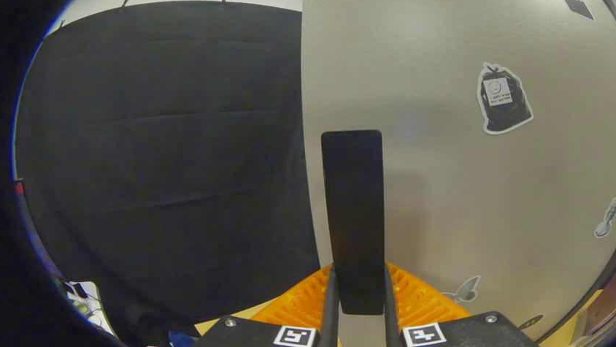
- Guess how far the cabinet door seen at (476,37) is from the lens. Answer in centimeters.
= 10.6
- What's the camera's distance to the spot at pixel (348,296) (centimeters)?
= 13.0
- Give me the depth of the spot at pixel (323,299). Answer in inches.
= 4.1
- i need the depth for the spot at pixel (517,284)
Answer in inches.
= 4.6
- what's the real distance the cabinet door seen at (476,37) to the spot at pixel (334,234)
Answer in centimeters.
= 17.4
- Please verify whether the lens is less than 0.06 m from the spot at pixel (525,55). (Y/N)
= N
